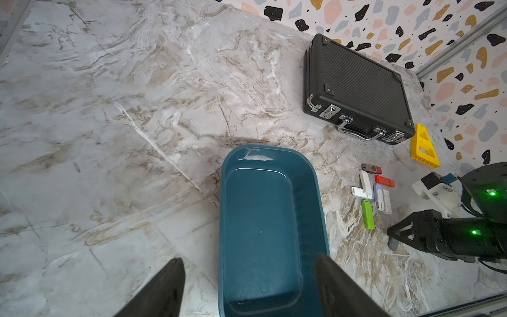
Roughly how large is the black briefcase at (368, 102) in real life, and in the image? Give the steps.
True size ~ 30.7 cm
Endpoints: (305, 69), (413, 125)
Size in pixels = sqrt((413 - 305)**2 + (125 - 69)**2) = 122 px
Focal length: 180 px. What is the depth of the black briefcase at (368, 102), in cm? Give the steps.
Distance from the camera = focal length * true size / size in pixels = 180 * 30.7 / 122 = 45.3 cm
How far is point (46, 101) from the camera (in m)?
0.27
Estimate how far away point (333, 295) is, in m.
0.07
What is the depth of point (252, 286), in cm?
27.2
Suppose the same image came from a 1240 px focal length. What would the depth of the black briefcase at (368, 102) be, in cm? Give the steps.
Distance from the camera = focal length * true size / size in pixels = 1240 * 30.7 / 122 = 312.0 cm
